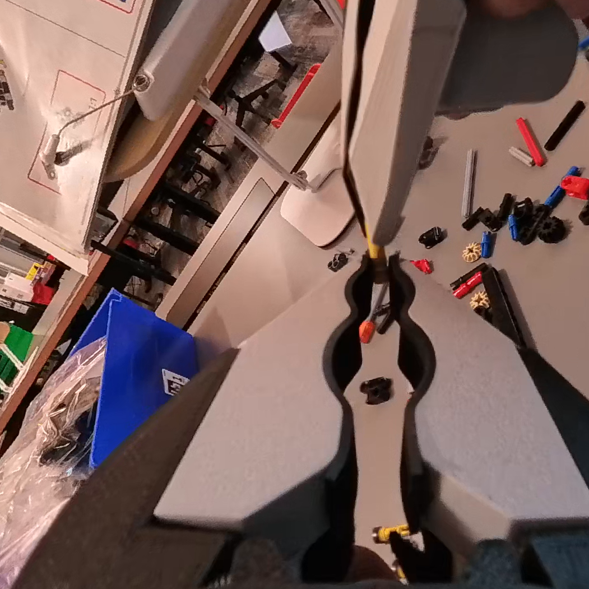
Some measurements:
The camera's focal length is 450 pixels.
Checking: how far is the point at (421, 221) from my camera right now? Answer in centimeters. It's about 31.0 centimetres away.
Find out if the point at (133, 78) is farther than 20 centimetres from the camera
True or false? True
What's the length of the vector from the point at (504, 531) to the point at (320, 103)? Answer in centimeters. My estimate is 61.2 centimetres.
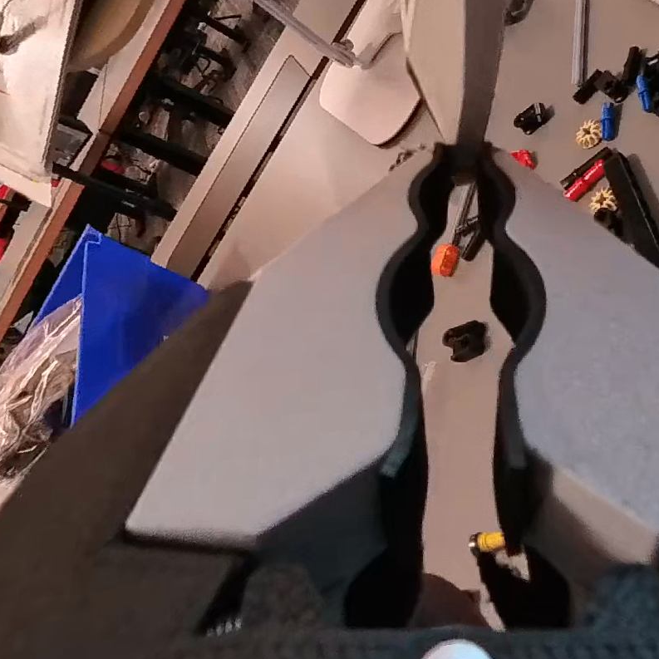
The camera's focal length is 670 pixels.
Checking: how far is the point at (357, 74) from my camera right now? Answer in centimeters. It's about 47.3 centimetres away.
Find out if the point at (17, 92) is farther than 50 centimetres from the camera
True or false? False
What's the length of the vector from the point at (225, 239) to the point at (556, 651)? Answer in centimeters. My estimate is 57.2 centimetres.
